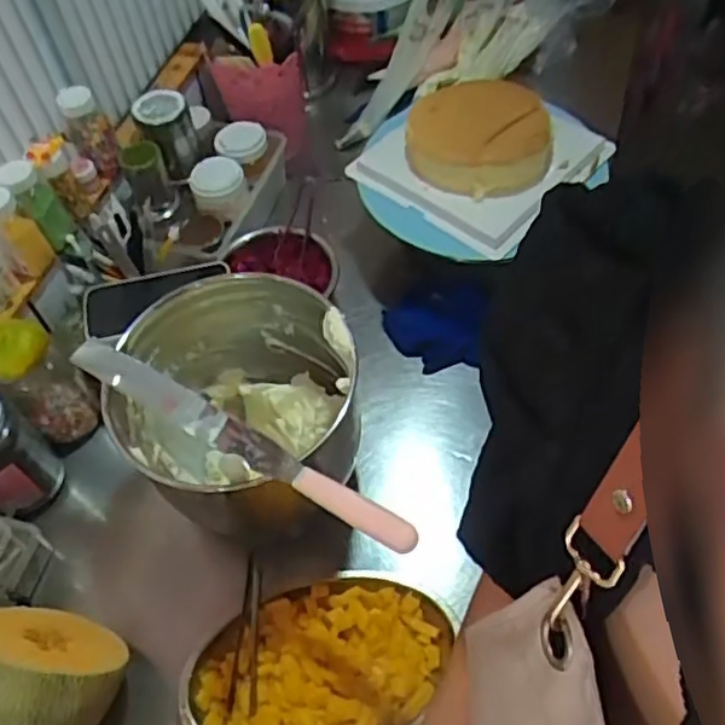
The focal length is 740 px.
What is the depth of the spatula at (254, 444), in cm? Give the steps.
Opposite edges: (77, 348), (407, 551)
Actual size ≈ 32.9 cm
Size in pixels = √((407 - 77)² + (551 - 348)²) = 387 px
Distance from the camera = focal length · actual size / size in pixels = 740 · 32.9 / 387 = 62.9 cm
